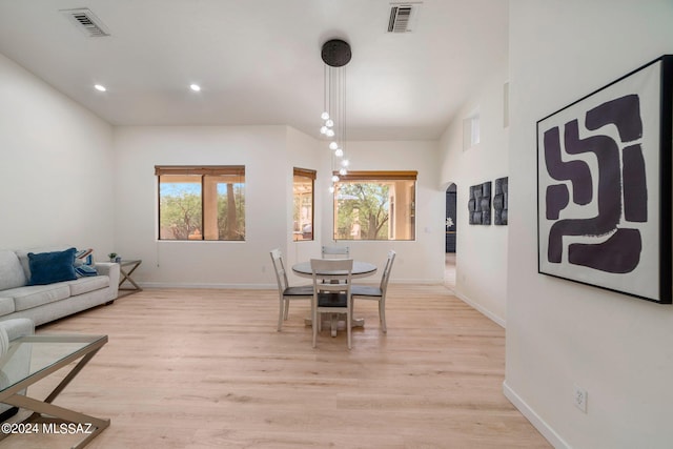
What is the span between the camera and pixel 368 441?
165cm

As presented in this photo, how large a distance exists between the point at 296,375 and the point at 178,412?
850mm

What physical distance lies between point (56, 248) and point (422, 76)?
5.76 metres

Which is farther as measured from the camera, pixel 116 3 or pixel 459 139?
pixel 459 139

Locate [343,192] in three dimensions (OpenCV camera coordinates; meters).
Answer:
(0.14, -0.67, 5.89)

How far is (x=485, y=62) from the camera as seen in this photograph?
3.44m

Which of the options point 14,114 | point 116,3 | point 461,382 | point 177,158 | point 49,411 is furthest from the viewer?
point 177,158

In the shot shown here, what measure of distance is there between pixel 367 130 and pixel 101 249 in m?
5.31

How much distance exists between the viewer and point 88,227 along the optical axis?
477cm

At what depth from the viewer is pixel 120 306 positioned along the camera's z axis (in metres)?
4.17

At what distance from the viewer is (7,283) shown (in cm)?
337

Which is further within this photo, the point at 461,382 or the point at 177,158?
the point at 177,158

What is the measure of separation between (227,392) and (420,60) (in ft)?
13.2

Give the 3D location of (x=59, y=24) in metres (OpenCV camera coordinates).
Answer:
(-3.15, -2.27, 3.18)

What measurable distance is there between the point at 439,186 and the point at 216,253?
4.54 meters

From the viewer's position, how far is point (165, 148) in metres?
5.22

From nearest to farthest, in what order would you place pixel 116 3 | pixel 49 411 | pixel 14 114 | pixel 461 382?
pixel 49 411
pixel 461 382
pixel 116 3
pixel 14 114

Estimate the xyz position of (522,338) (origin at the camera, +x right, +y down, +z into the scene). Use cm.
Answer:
(128, 78, 192)

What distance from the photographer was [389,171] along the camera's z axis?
572 cm

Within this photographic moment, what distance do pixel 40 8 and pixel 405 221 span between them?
5858 mm

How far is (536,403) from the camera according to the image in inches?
69.5

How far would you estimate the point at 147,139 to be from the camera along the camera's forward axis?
5227 mm

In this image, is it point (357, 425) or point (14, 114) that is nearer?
point (357, 425)
